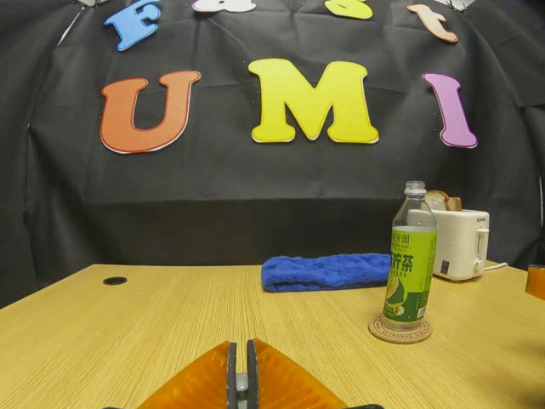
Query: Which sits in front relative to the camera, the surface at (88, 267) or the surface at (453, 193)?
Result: The surface at (88, 267)
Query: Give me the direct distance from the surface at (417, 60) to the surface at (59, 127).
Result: Approx. 109.2 cm
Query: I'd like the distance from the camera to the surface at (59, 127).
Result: Approx. 55.9 cm
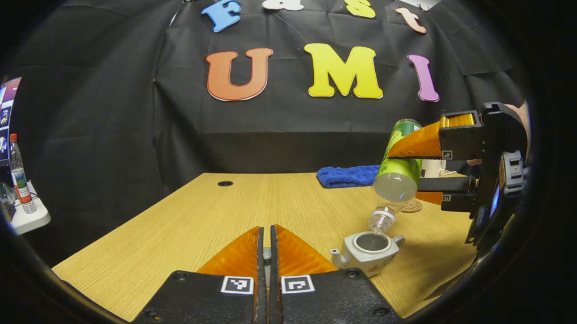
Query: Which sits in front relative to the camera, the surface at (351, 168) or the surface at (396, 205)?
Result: The surface at (396, 205)
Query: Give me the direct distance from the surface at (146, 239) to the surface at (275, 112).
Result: Approx. 58.9 cm
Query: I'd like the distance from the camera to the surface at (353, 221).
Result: Approx. 31.4 cm
